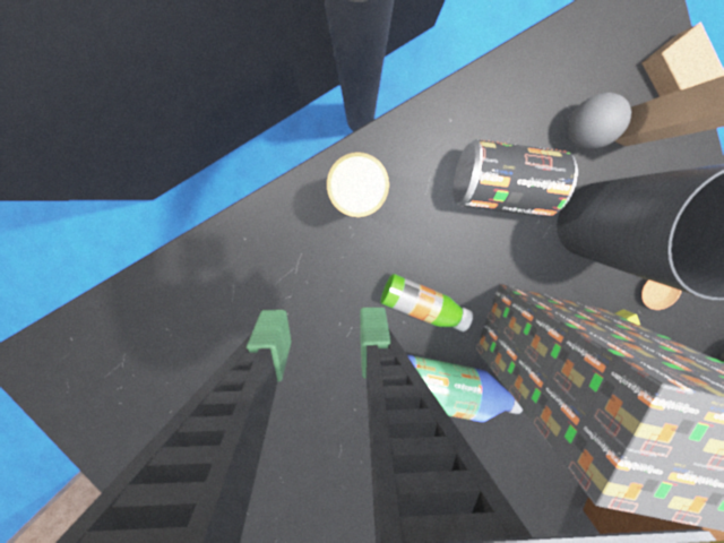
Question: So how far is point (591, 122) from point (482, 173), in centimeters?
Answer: 14

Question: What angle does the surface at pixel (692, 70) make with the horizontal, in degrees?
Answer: 0

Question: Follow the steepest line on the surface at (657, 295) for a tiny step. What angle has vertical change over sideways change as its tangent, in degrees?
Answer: 1

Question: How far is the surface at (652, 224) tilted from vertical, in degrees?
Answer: 2

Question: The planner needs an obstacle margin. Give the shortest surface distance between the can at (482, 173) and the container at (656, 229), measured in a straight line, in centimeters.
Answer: 3

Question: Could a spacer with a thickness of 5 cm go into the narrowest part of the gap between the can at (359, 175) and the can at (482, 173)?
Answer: Yes

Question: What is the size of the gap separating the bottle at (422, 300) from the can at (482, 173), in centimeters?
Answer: 11

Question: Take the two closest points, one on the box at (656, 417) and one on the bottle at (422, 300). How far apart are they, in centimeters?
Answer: 4

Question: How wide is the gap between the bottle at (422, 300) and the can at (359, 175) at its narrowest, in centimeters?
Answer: 9

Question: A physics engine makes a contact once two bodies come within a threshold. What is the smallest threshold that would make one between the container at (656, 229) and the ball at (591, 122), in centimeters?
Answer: 4

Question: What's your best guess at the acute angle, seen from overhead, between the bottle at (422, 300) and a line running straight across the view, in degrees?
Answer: 23

